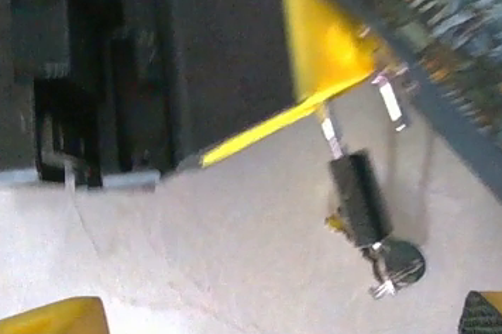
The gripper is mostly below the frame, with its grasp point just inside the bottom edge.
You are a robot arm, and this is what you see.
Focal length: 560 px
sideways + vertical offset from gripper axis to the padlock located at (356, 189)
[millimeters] 25 right, then 32 down
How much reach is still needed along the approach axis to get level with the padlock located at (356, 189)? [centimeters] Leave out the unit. 8.9
